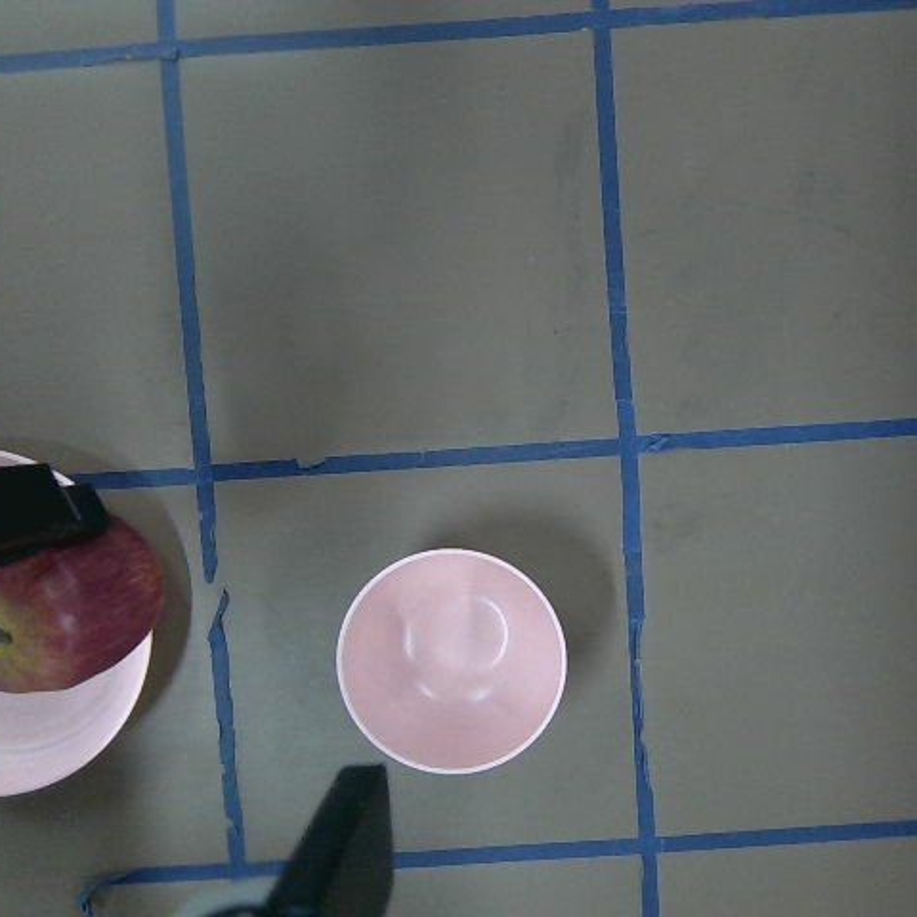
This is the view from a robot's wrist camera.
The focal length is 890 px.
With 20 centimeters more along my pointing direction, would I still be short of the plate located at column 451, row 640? yep
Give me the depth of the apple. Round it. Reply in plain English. Its depth is about 44 centimeters.
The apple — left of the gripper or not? yep
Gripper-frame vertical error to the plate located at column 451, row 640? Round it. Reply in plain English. Move 8 centimeters down.
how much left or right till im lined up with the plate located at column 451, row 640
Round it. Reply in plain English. My estimate is 9 centimeters to the left.
